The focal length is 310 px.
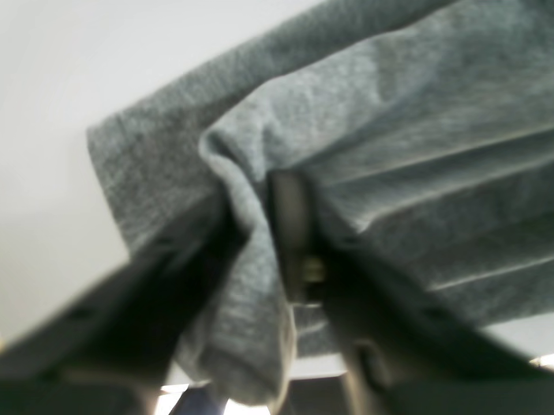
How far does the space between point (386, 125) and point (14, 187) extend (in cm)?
23.1

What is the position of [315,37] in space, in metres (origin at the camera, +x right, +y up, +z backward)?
(0.015, 0.070, -0.130)

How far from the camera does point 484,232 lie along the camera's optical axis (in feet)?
0.471

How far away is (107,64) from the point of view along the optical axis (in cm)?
15.9

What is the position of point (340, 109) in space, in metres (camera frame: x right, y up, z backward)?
(0.024, 0.038, -0.122)

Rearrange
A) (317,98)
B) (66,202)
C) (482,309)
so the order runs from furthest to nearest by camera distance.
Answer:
(66,202) > (482,309) > (317,98)

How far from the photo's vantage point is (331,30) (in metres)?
0.128

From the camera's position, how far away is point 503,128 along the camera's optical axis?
0.413 ft

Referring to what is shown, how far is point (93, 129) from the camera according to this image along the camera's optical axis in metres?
0.157

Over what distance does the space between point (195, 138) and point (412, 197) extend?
10.1 cm

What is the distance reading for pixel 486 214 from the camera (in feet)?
0.461

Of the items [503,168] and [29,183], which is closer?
[503,168]

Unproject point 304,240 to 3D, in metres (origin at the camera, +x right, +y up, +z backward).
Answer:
(0.008, -0.010, -0.092)

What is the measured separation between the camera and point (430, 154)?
0.438 feet

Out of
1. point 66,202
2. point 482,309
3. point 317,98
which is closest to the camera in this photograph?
point 317,98

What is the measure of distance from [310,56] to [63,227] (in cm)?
19.0

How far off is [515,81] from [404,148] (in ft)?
0.145

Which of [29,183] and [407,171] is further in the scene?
[29,183]

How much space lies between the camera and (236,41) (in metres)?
0.141

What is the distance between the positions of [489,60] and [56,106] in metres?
0.212

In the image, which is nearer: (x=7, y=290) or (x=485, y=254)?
(x=485, y=254)

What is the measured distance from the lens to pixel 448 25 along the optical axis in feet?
0.381

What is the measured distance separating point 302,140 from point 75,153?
142 millimetres
